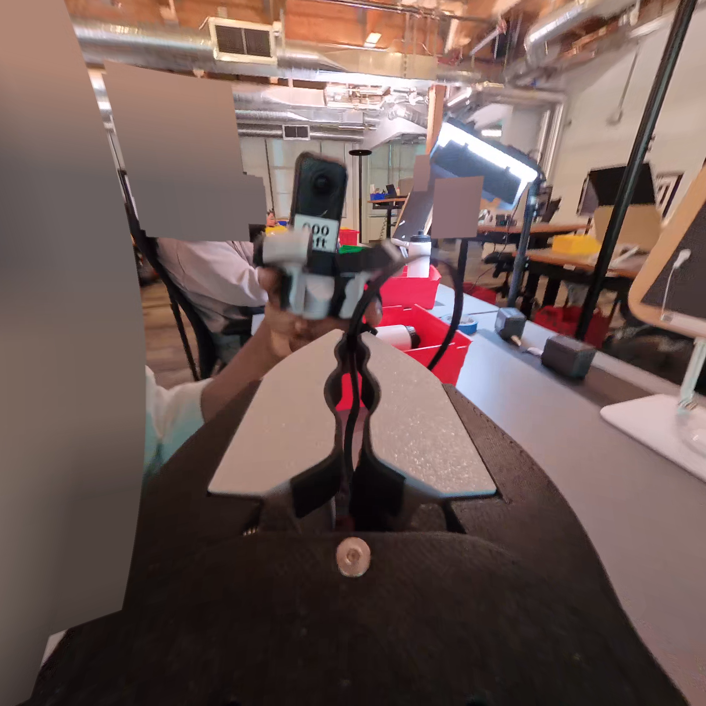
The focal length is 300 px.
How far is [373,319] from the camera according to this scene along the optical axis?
0.662ft

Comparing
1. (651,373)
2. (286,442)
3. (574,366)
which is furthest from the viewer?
(651,373)

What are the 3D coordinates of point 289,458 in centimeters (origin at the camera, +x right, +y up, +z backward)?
(-1.5, -2.5, -7.1)

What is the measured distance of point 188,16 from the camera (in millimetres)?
3644

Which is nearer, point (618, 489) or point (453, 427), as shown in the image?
point (453, 427)

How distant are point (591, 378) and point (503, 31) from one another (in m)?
4.755

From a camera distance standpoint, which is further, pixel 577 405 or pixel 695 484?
pixel 577 405

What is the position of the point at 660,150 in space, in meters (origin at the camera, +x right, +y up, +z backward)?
(3.701, 2.428, -3.560)

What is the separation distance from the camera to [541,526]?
5.8 cm

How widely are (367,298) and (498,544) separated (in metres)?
0.105

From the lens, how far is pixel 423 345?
2.120ft

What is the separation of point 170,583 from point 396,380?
0.072 m

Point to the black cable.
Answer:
[353,401]

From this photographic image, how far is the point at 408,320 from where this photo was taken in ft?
2.220

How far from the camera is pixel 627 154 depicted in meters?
3.920

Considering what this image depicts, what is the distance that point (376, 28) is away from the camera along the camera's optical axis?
12.498ft

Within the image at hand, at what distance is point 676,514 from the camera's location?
317 millimetres

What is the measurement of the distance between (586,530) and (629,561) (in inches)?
1.39
